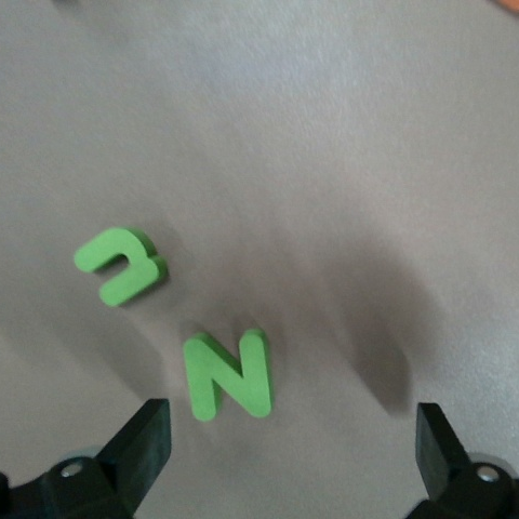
**In gripper coordinates, how is the small green letter at pixel (116,242) offset from the fingertips?**
0.060 m left; 0.071 m up; 0.013 m back

